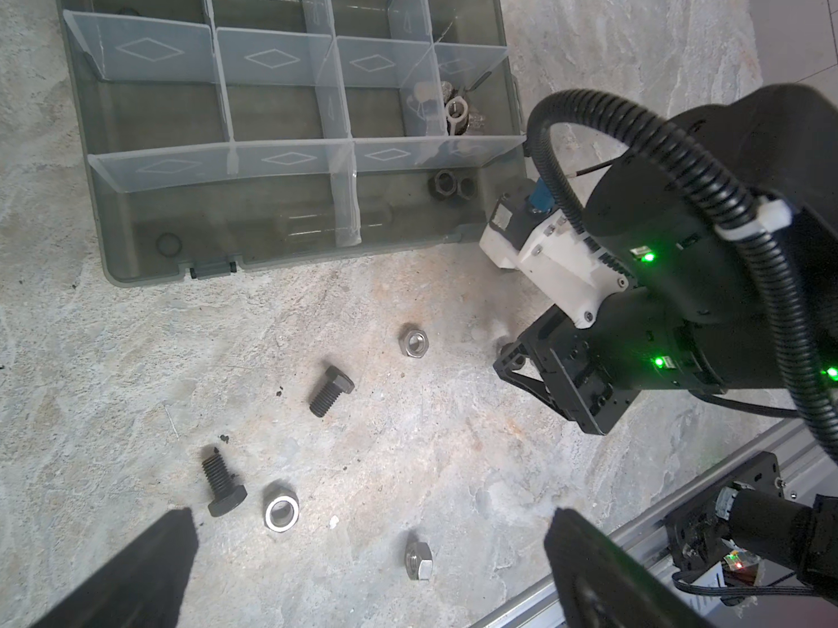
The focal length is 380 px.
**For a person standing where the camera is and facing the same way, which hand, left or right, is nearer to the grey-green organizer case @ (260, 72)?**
left

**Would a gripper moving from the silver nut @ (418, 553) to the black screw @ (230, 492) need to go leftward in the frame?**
yes

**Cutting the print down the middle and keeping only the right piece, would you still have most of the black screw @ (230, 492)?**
no

